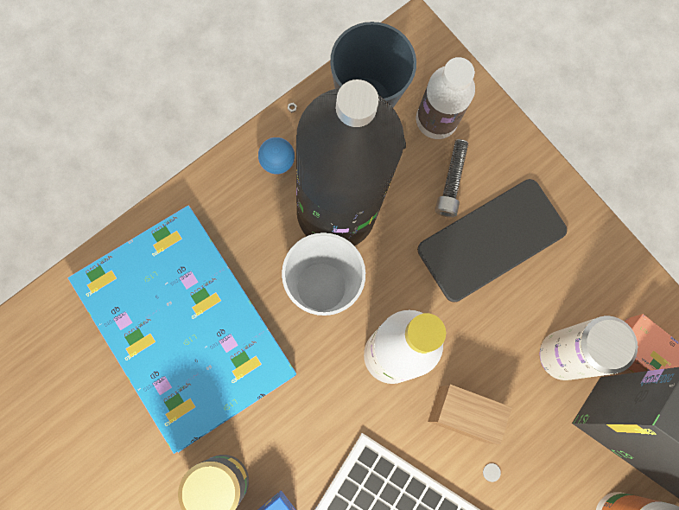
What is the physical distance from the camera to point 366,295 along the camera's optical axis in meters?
0.85

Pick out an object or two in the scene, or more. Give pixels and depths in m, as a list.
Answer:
- bottle (446, 98): 0.792 m
- can (589, 349): 0.711 m
- book (181, 328): 0.799 m

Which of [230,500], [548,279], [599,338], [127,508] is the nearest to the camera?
[230,500]

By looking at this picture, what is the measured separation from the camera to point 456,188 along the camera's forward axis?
33.84 inches

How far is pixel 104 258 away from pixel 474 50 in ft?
4.09

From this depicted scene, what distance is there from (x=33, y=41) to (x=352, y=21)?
726 mm

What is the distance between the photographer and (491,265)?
85.2 centimetres

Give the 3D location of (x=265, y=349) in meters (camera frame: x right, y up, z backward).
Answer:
(-0.075, -0.097, -0.799)

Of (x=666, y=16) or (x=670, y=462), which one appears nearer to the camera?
(x=670, y=462)

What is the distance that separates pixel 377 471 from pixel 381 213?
0.28 metres

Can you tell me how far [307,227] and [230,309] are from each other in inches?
4.54

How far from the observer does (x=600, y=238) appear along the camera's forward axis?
0.87 meters

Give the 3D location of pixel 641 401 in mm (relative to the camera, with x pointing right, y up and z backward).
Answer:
(268, -130, -694)

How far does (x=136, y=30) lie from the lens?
1.78 m

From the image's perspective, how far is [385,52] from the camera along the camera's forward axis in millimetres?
837

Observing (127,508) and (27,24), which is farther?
(27,24)

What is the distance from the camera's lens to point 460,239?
2.808 feet

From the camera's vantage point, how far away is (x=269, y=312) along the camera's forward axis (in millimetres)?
837
